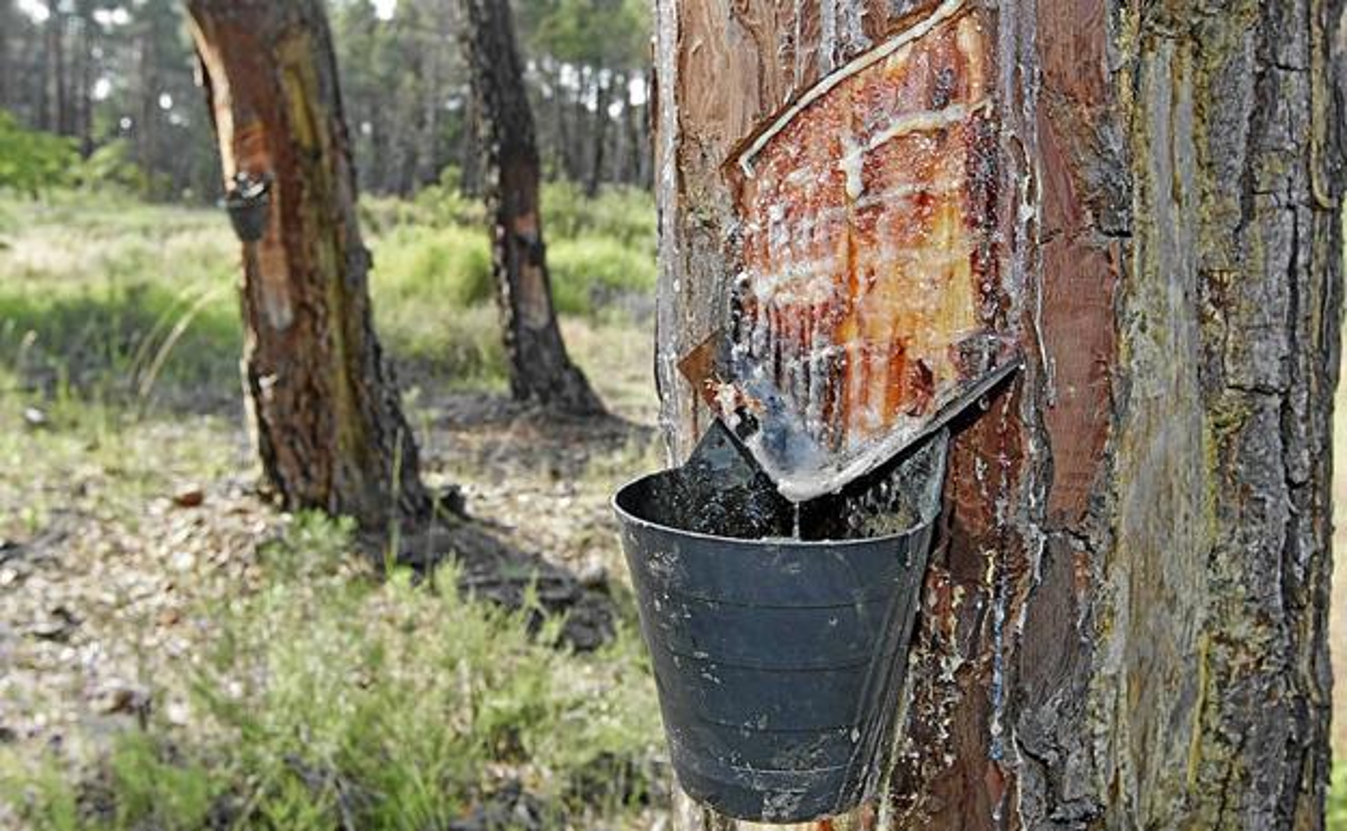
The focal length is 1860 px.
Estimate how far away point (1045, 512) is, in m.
0.945
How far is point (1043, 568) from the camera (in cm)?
94.7
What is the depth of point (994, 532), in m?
0.946
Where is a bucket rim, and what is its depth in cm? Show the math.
Location: (760, 540)
Edges: (614, 510), (920, 532)
Size in pixels = √((920 − 614)² + (532 − 510)²) = 307 px
Physical size ≈ 15.5 cm
Depth = focal length × physical size ÷ size in pixels = 1860 × 15.5 ÷ 307 = 93.9 cm
